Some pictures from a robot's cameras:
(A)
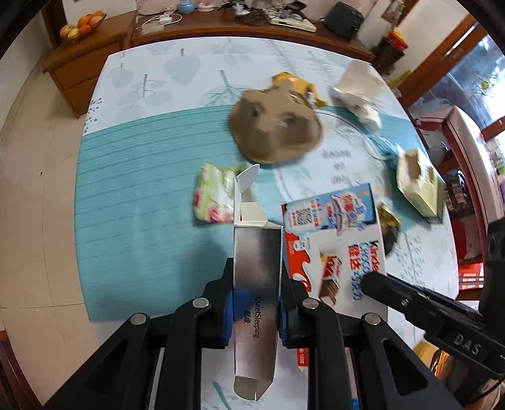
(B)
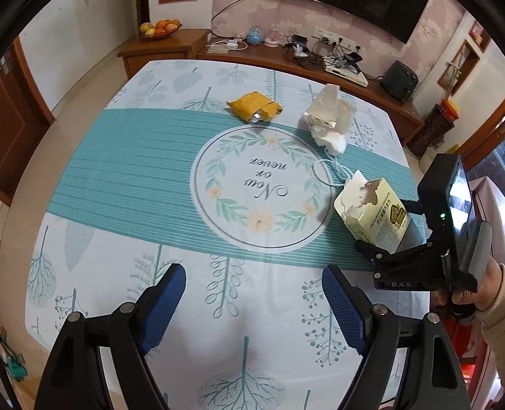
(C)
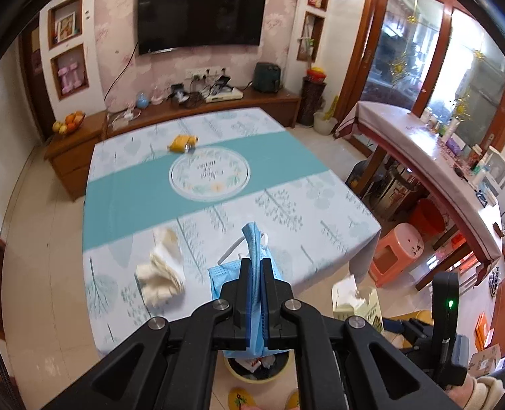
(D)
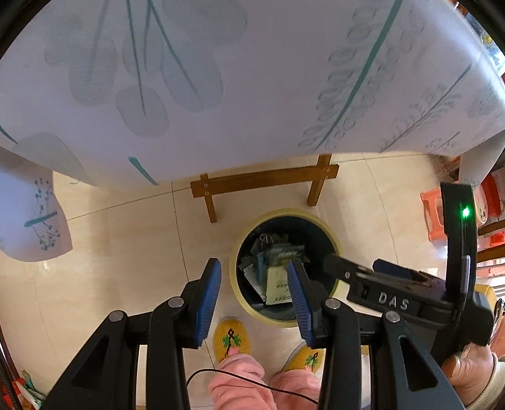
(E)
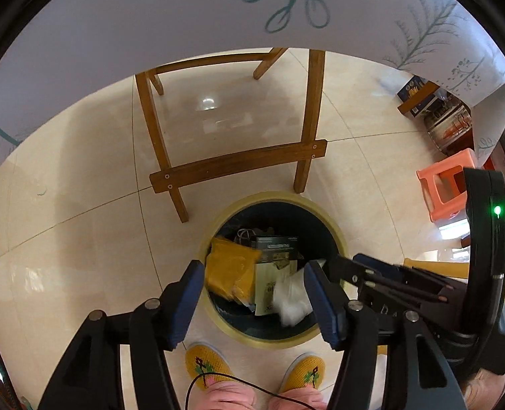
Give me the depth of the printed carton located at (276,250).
14.8in.
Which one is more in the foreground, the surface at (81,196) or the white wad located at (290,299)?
The white wad located at (290,299).
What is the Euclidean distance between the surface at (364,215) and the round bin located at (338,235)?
14.8in.
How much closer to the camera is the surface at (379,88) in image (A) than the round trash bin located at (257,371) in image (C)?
14.6in.
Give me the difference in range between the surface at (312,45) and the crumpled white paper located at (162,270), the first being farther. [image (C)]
56.1in.
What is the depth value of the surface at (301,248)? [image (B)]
9.5in.
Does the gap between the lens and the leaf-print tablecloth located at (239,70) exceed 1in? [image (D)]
Yes.
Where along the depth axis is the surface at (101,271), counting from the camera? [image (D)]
21.0in.
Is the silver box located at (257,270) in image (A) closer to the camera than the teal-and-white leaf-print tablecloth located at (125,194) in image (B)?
Yes.
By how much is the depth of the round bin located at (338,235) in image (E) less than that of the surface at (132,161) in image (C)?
7.8in.
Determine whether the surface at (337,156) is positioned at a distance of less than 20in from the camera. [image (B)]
Yes.
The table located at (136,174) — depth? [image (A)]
7.7in.
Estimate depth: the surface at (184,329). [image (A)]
2.5in.
